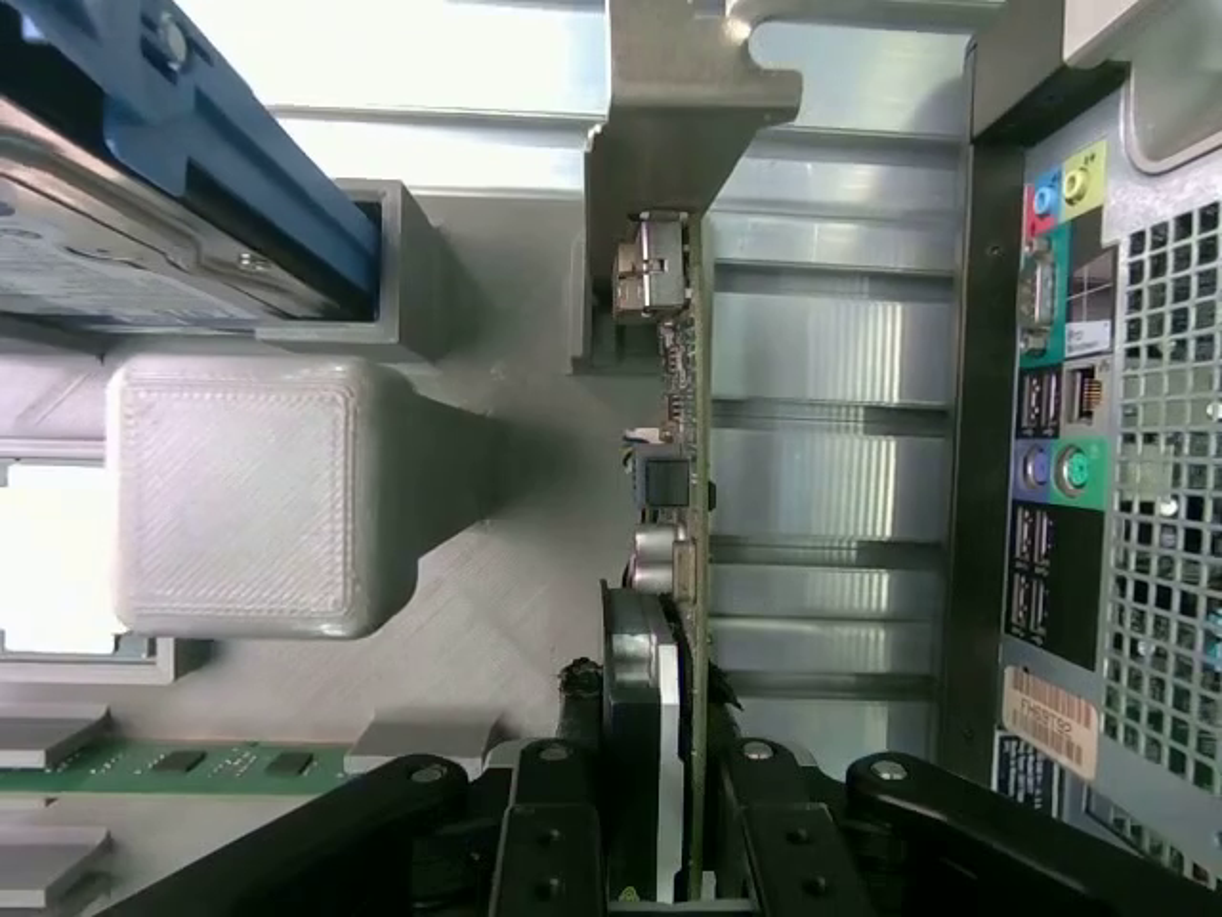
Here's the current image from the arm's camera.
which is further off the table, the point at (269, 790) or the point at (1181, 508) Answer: The point at (1181, 508).
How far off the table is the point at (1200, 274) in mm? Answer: About 79 mm.
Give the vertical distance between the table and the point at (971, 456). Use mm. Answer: About 18 mm.
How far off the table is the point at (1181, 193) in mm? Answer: About 73 mm.
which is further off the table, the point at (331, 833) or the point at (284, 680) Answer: The point at (331, 833).
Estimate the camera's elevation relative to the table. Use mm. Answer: About 216 mm.
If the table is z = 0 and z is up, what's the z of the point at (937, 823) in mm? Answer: About 128 mm.
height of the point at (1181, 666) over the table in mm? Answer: About 79 mm.
